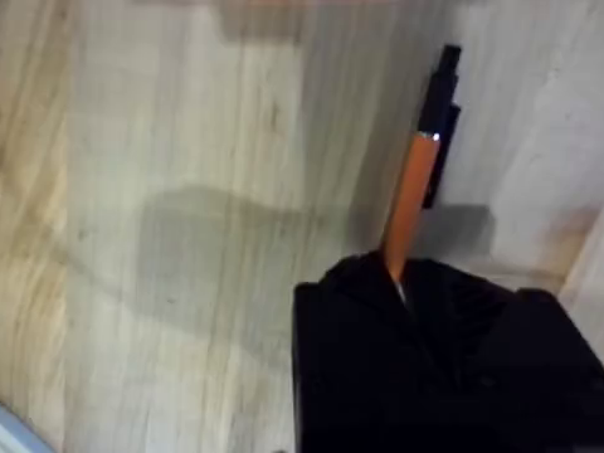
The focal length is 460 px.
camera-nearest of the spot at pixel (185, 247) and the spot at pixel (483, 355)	the spot at pixel (483, 355)
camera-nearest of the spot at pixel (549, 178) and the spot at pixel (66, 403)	the spot at pixel (549, 178)
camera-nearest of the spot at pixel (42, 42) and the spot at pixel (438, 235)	the spot at pixel (42, 42)
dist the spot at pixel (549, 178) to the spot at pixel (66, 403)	10 inches
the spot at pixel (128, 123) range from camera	7 inches
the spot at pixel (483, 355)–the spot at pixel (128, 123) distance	6 inches
